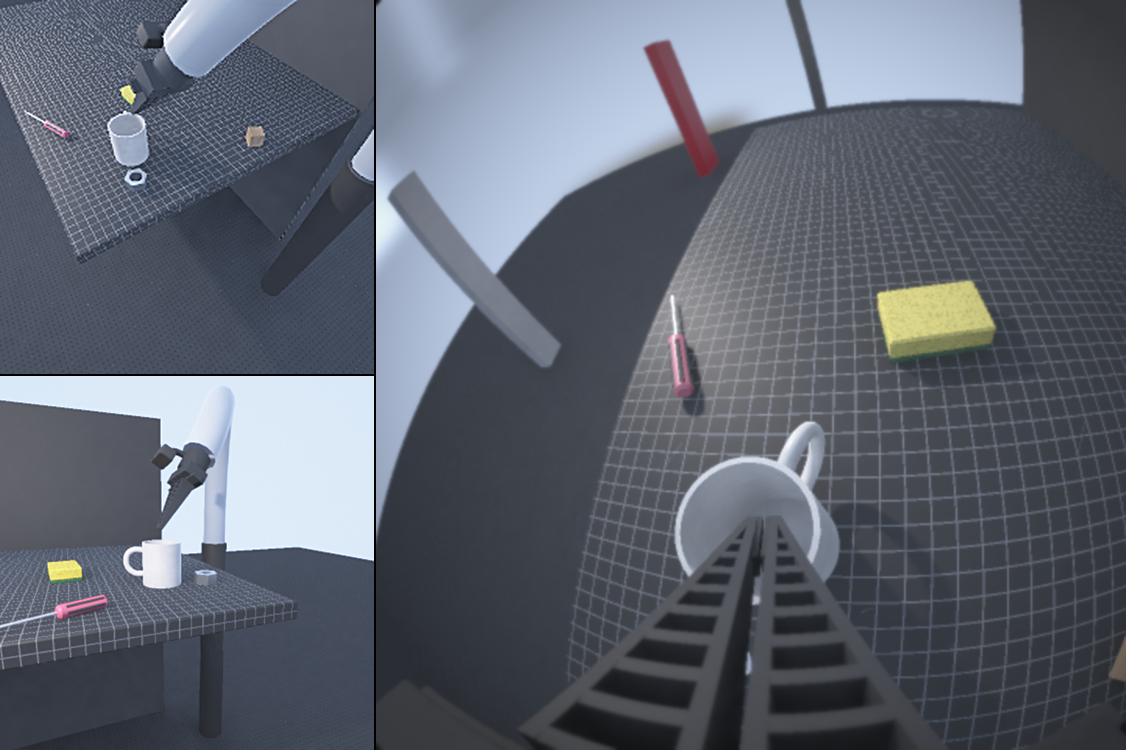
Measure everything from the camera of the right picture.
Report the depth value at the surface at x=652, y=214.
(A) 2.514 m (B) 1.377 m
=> A
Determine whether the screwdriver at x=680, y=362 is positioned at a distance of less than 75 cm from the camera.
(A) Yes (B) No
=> A
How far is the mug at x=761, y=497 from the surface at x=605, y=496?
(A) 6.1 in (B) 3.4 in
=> A
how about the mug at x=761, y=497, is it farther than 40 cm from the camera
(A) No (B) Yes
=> A
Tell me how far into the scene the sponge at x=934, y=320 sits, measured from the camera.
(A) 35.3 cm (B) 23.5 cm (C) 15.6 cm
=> B
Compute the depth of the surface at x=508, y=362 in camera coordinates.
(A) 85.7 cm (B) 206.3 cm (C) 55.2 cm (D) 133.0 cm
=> B
